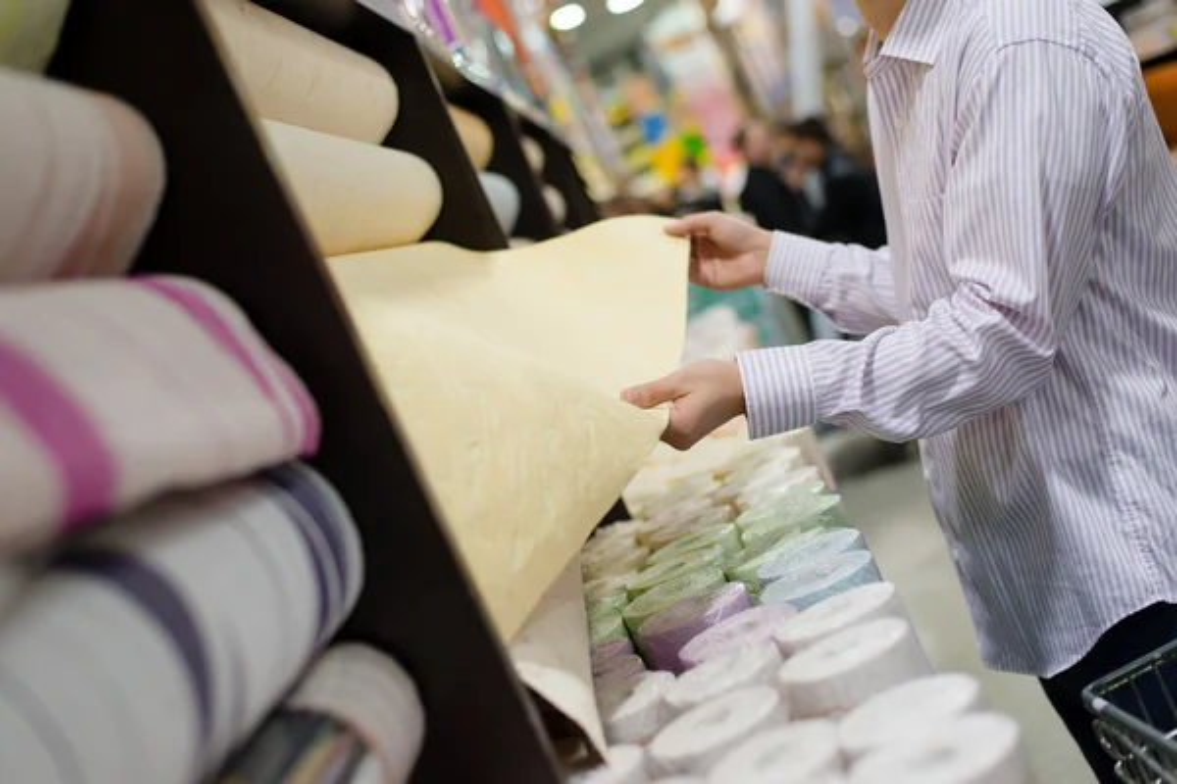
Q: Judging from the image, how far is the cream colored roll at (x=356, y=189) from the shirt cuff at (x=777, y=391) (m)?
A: 0.5
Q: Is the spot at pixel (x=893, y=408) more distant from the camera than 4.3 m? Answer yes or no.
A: No.
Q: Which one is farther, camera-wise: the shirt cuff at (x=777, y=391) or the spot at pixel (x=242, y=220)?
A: shirt cuff at (x=777, y=391)
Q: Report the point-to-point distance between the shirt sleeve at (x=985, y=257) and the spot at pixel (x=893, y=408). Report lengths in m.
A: 0.2
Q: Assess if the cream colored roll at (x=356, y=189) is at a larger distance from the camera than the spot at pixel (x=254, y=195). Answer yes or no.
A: Yes.
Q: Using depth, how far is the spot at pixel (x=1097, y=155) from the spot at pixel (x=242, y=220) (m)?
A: 0.9
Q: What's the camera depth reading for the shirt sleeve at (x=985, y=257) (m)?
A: 1.9
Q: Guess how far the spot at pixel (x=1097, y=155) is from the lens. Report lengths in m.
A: 1.9
